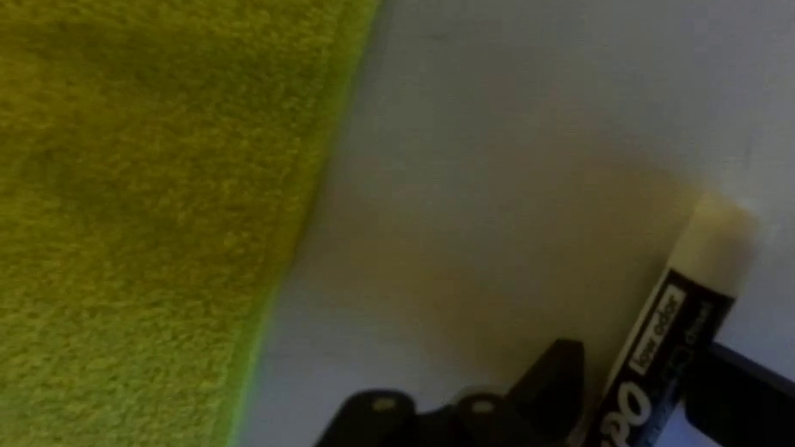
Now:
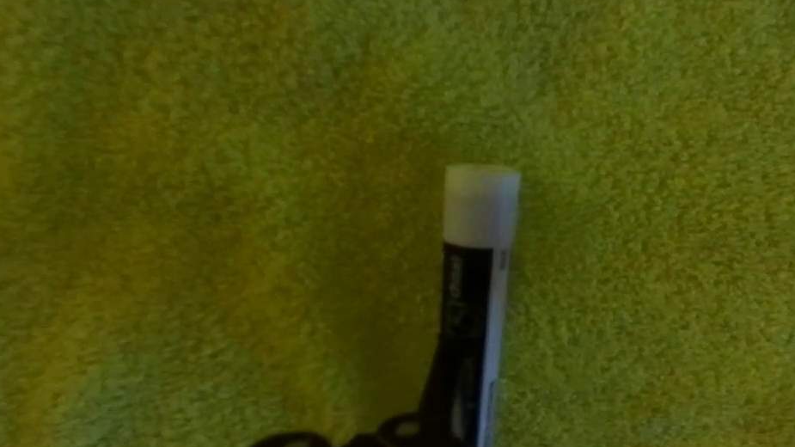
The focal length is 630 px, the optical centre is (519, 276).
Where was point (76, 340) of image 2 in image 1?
out of view
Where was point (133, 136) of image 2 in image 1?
out of view
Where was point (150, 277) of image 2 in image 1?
out of view
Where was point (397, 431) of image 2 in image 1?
on the gripper
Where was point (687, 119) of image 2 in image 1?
out of view
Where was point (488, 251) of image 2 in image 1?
moved
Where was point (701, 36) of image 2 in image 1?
out of view
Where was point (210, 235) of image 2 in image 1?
out of view
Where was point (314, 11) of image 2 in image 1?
out of view
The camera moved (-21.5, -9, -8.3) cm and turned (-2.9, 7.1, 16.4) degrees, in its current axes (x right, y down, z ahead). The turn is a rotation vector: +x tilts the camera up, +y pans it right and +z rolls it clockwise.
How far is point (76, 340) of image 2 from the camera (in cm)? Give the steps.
Match in image 1: out of view, so can't triangulate
Depth by eye ≈ 16.2 cm
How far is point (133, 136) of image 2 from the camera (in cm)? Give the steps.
Match in image 1: out of view, so can't triangulate
Depth by eye ≈ 15.0 cm
